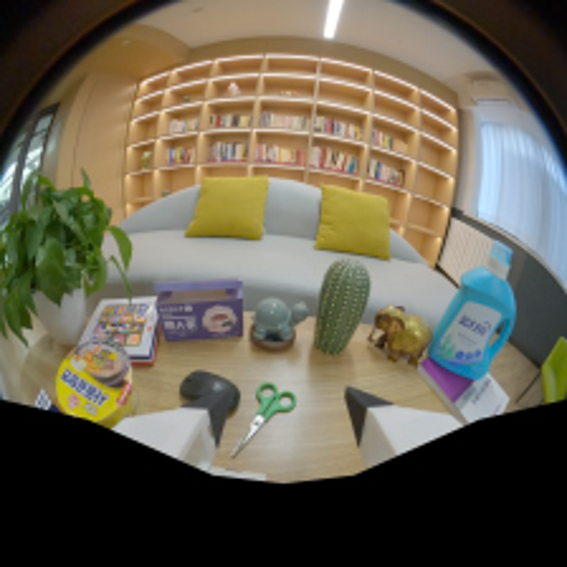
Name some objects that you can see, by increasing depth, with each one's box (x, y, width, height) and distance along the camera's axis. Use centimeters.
1. black computer mouse: [180, 370, 60, 43], 27.9 cm
2. green scissors: [230, 382, 66, 76], 28.8 cm
3. green cactus: [314, 258, 56, 96], 33.0 cm
4. gold elephant figurine: [367, 306, 66, 61], 35.8 cm
5. purple box: [154, 278, 89, 64], 36.4 cm
6. white book: [78, 296, 79, 66], 36.8 cm
7. teal turtle figurine: [253, 296, 56, 46], 37.6 cm
8. gray sofa: [119, 177, 337, 152], 85.1 cm
9. yellow pillow: [314, 185, 76, 76], 106.1 cm
10. yellow pillow: [185, 177, 83, 63], 106.4 cm

